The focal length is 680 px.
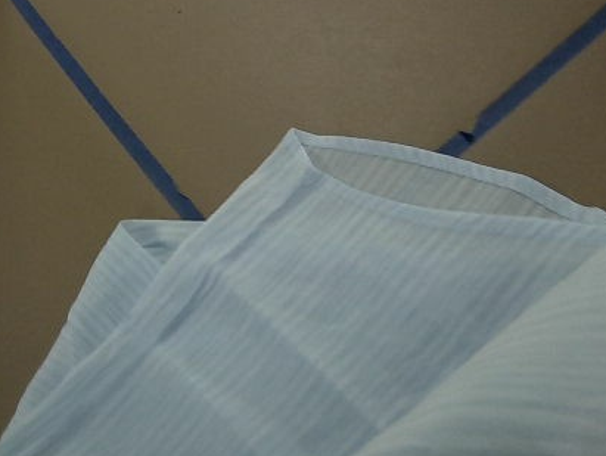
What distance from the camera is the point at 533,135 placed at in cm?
32.5

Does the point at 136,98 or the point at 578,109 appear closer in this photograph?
the point at 578,109

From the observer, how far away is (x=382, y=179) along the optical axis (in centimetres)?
33.3

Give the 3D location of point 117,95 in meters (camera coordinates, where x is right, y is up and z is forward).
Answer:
(-0.111, 0.080, 0.399)

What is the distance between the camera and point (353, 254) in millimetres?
322

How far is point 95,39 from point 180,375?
228 millimetres

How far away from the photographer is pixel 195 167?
1.200ft

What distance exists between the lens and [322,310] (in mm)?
315

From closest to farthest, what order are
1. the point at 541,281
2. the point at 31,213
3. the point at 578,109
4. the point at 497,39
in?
the point at 541,281 < the point at 578,109 < the point at 497,39 < the point at 31,213

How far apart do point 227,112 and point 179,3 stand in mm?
93

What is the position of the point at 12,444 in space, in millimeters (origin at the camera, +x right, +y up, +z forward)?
(-137, -102, 318)

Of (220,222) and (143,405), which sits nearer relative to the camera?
(143,405)

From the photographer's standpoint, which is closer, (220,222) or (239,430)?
(239,430)

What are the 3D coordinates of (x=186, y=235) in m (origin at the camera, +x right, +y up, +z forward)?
(-0.060, -0.004, 0.347)

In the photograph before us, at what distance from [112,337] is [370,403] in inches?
5.07

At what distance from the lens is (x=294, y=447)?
295 mm

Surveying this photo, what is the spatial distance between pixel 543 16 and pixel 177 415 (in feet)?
0.86

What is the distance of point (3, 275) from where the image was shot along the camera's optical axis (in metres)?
0.37

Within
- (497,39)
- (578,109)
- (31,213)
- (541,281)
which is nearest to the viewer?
(541,281)

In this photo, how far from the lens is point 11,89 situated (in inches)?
16.69

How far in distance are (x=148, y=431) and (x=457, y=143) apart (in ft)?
0.65

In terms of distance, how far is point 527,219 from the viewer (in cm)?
30.9

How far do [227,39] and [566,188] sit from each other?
8.00 inches
